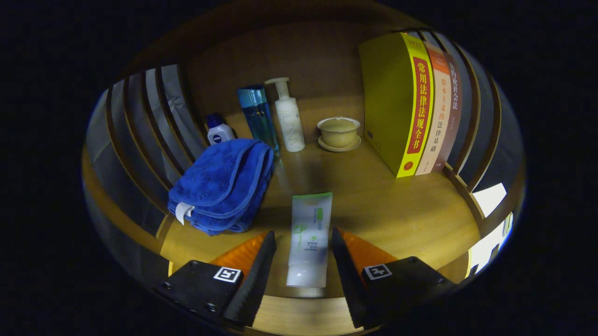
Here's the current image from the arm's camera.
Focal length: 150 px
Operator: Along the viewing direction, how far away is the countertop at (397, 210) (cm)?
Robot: 18.6 cm
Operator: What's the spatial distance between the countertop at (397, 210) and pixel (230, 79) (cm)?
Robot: 45.7 cm
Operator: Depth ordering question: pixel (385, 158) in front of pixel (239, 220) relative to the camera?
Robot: Nope
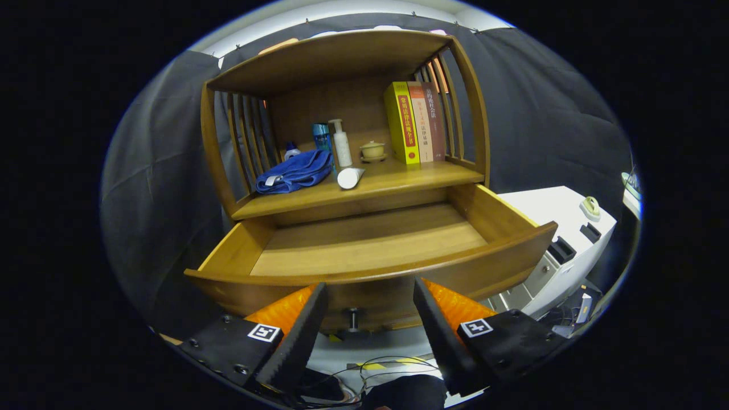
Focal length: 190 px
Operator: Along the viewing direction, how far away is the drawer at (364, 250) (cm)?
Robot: 38.5 cm
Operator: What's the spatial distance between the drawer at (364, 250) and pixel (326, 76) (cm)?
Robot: 66.4 cm
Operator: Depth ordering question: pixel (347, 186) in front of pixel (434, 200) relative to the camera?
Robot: Yep
